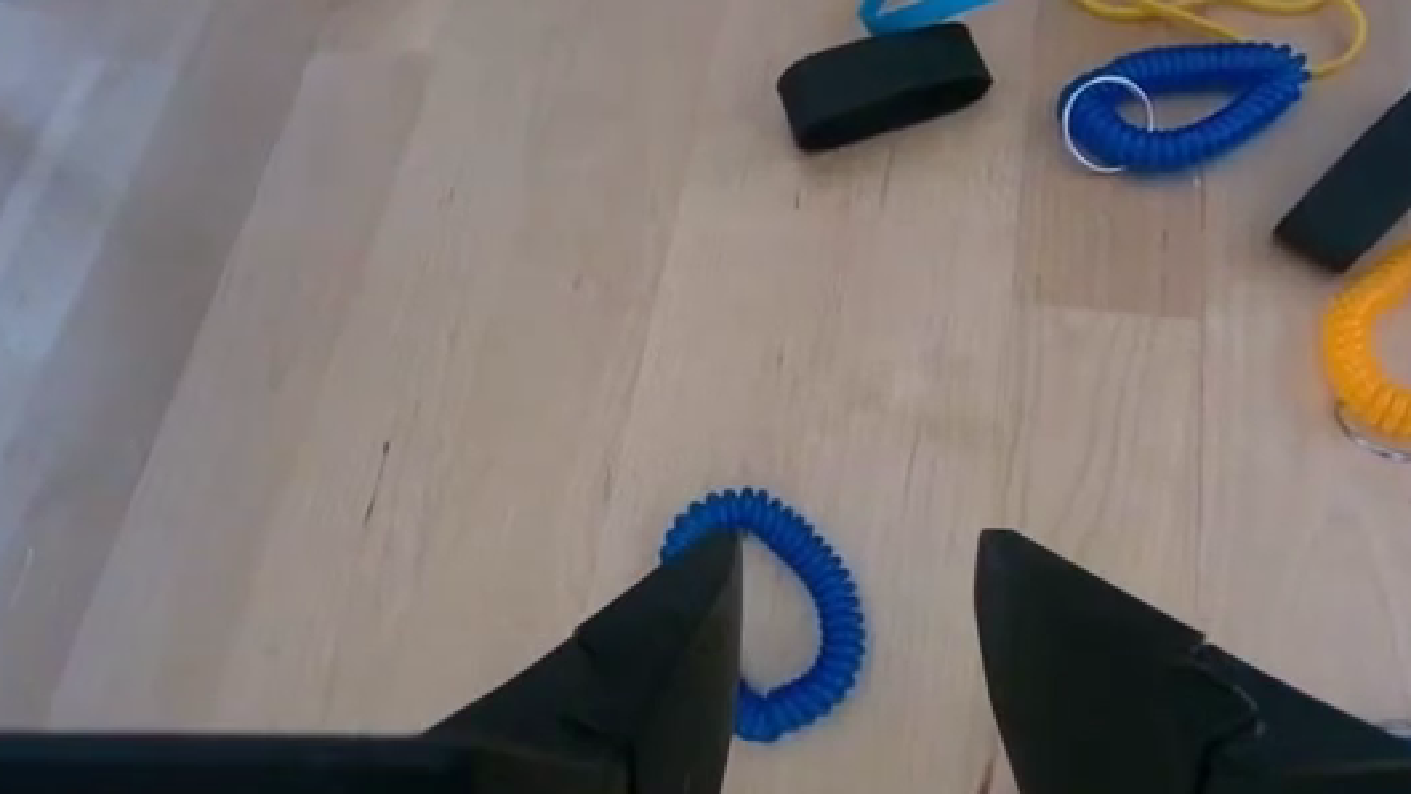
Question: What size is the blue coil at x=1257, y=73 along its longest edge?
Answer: 2.4 inches

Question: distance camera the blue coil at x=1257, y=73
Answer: 8.8 inches

